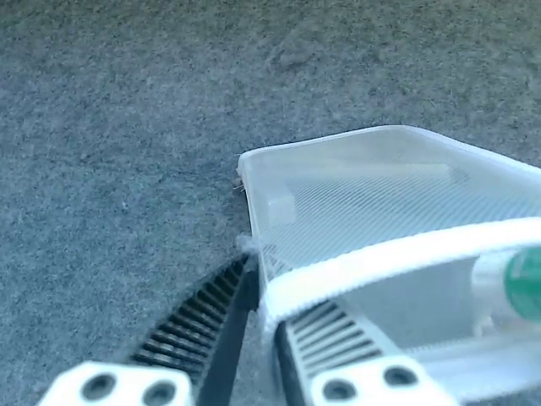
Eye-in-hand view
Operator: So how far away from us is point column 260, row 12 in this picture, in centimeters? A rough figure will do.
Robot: Somewhere near 34 cm.
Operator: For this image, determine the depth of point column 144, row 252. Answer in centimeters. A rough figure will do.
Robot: Approximately 29 cm.
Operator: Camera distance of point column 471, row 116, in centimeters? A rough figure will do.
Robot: 29 cm.
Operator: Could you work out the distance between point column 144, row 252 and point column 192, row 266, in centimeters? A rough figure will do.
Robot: Estimated: 4 cm.
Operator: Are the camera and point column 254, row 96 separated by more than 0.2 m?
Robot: yep
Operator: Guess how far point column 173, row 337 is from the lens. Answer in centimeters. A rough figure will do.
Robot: Close to 9 cm.
